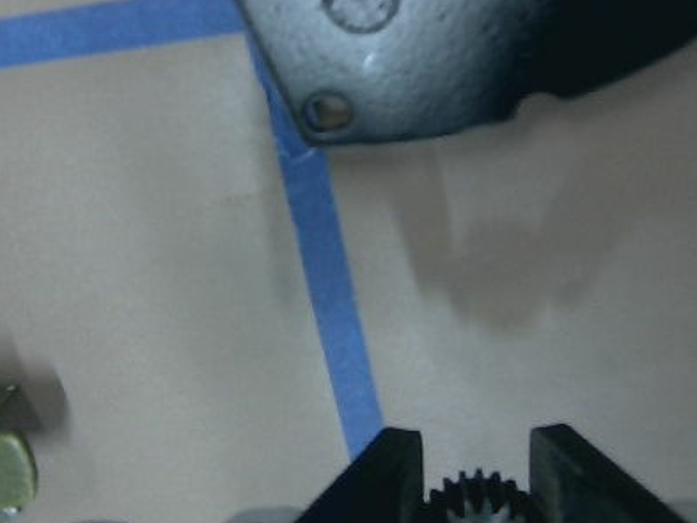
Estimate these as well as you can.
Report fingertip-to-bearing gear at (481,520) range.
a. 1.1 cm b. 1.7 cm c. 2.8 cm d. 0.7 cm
c

